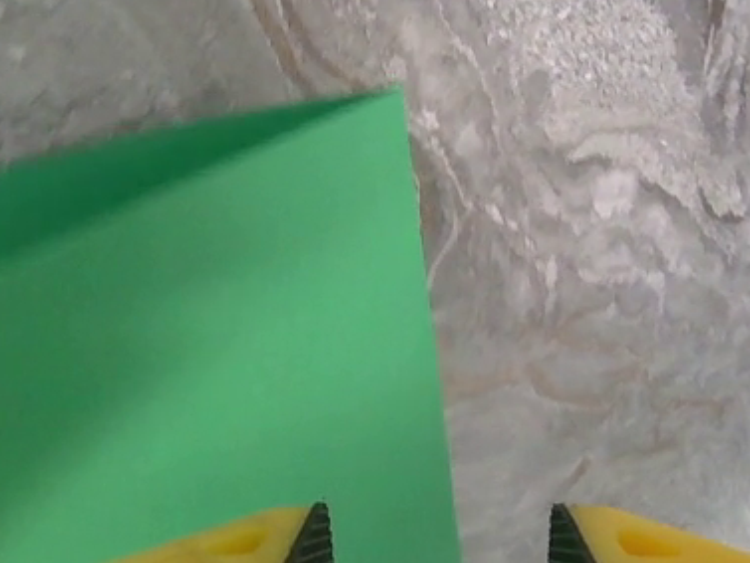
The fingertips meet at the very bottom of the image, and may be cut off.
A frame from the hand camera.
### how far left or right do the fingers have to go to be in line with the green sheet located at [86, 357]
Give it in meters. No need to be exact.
0.06 m to the left.

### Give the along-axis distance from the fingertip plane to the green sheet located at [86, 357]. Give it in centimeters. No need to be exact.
4 cm.

